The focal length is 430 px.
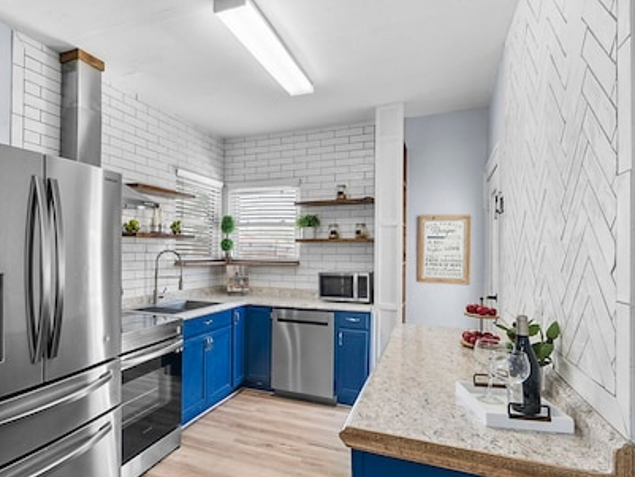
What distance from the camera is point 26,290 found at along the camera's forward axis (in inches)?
59.0

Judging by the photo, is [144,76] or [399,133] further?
[399,133]

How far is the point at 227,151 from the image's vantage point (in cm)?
512

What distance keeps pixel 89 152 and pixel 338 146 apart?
268 centimetres

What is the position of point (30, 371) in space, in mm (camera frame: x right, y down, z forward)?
(-1126, 522, 1508)

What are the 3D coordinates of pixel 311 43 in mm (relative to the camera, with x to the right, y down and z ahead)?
(-65, -1281, 2864)

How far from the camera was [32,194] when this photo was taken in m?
1.54

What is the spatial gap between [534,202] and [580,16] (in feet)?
2.66

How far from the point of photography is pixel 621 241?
1140 millimetres

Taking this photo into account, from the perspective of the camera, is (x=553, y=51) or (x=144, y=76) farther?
(x=144, y=76)

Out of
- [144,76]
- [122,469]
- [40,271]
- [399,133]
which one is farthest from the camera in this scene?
[399,133]

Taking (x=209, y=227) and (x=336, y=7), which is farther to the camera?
(x=209, y=227)

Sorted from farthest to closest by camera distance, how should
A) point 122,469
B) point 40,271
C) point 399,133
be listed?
1. point 399,133
2. point 122,469
3. point 40,271

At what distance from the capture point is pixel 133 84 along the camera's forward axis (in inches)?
133

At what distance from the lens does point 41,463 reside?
1.54 meters

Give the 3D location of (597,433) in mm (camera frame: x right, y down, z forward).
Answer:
(697, 497, 1202)

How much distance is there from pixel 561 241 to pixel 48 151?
9.49 ft

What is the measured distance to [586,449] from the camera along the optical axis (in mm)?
1157

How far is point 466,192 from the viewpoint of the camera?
173 inches

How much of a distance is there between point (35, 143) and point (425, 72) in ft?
9.37

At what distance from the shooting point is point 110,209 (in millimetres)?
1967

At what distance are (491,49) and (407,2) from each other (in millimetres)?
946

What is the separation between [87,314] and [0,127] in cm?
143
